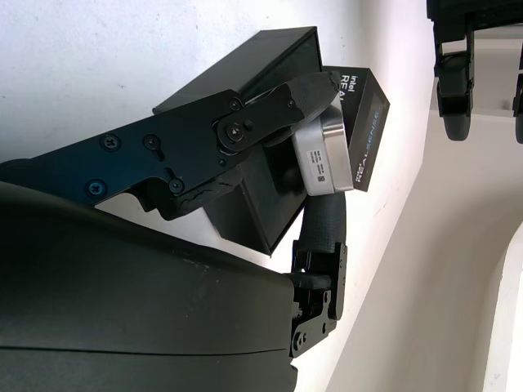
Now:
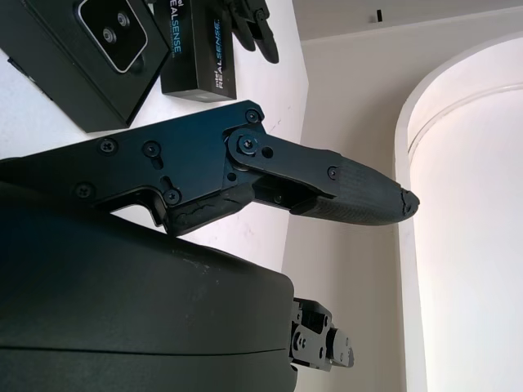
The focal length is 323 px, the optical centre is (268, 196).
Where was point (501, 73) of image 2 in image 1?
out of view
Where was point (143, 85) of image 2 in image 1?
[297, 204]
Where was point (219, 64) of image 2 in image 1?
[364, 165]
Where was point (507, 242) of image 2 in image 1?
out of view
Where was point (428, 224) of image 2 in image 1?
out of view
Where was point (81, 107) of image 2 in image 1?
[228, 223]
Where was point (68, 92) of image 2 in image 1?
[221, 209]
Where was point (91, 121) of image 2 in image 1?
[232, 235]
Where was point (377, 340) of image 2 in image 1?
out of view
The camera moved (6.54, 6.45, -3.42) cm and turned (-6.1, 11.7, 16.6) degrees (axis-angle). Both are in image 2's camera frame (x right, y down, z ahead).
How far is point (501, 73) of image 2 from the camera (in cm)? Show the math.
Same point in image 1: out of view, so can't triangulate
Depth ≈ 78.9 cm
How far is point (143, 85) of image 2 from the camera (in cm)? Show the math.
Same point in image 1: (297, 204)
Lens distortion: small
Corrected for the turn = (297, 204) rotated by (6.1, -11.7, -16.6) degrees = (228, 171)
Disparity in y = 171 − 85 = 86 px
Pixels from centre = 171 − 196 = -25 px
Depth = (focal length × move down − pixels from centre × move ahead) ÷ disparity = (323 × 6.45 − (-25) × (-3.42)) ÷ 86 = (2083.35 − 85.5) ÷ 86 = 1997.85 ÷ 86 = 23.2 cm
